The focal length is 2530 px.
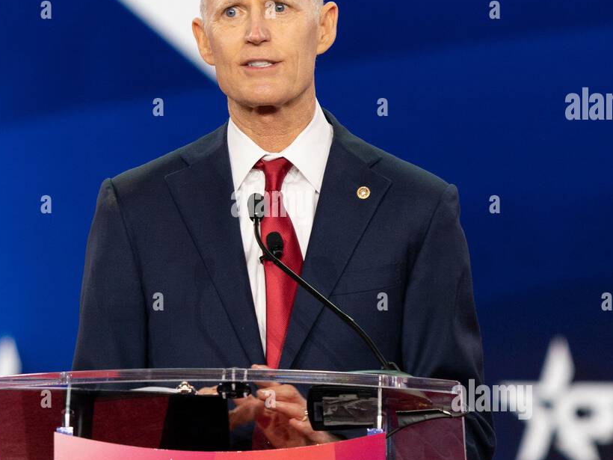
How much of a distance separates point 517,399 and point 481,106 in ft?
2.94

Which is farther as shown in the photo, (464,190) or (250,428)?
(464,190)

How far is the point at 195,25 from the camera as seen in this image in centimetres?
630

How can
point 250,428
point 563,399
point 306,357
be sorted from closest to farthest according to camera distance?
1. point 250,428
2. point 306,357
3. point 563,399

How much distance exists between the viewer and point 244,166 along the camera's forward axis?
603 centimetres

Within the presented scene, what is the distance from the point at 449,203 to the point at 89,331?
0.89 metres

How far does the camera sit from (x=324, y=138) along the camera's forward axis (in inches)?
240

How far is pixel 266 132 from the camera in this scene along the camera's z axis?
604 centimetres

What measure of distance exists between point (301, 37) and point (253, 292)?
647 millimetres

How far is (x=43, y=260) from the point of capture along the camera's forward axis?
7.82m

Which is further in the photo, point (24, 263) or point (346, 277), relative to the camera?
point (24, 263)

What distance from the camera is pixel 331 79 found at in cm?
771

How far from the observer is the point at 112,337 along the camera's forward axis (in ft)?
18.3

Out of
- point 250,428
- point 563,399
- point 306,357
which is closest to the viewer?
point 250,428

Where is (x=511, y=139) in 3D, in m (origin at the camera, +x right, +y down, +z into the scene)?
(0.63, -0.28, 7.73)

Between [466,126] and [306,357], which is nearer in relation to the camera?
[306,357]

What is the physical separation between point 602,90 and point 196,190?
2.09 m

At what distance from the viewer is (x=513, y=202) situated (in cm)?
774

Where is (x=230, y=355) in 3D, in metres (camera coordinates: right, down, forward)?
(-0.17, 0.27, 5.51)

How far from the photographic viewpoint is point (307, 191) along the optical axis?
595 centimetres

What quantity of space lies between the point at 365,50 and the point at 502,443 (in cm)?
126

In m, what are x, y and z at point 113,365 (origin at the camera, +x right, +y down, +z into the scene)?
(-0.42, 0.30, 5.56)

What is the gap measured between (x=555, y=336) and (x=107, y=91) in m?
1.57
